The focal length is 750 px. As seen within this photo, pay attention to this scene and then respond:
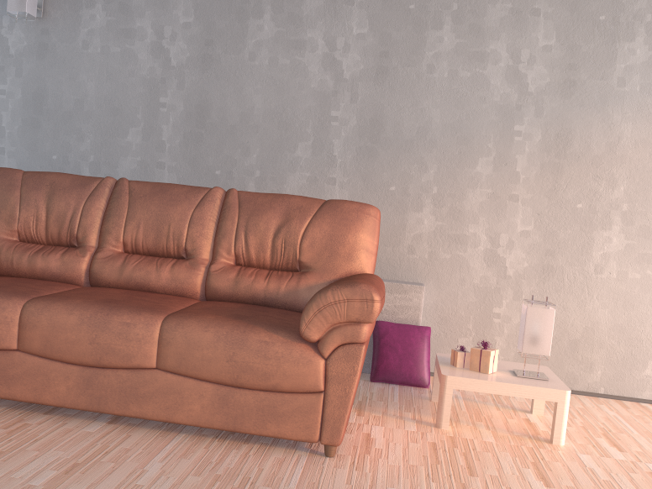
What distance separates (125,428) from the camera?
2.80 meters

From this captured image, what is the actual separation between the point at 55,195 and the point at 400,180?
194 cm

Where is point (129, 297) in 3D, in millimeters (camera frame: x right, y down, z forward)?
(-821, 223, 3080)

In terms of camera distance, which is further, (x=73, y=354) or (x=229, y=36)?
(x=229, y=36)

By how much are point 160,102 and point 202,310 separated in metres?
1.97

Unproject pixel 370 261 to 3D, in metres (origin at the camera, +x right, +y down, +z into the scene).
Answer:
(0.20, 0.08, 3.43)

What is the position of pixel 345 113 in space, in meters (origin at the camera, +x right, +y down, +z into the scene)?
(0.11, -0.77, 4.40)

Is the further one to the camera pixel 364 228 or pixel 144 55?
pixel 144 55

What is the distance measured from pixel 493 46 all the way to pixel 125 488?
320 centimetres

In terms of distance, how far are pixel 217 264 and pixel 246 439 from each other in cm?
88

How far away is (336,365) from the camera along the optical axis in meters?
2.69

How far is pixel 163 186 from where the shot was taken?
3.58m

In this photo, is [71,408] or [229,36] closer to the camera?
[71,408]

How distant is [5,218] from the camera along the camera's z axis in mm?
3534

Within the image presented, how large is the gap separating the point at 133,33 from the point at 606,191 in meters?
2.93

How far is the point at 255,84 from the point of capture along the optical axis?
4.45 metres

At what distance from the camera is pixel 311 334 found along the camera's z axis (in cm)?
269

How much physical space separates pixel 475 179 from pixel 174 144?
71.0 inches

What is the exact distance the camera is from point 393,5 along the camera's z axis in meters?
4.35

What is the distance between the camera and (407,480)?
2590 millimetres

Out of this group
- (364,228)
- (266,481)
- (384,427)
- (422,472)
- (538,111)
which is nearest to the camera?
(266,481)

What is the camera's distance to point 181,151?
450 centimetres

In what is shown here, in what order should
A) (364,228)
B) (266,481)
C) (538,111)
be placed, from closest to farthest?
1. (266,481)
2. (364,228)
3. (538,111)
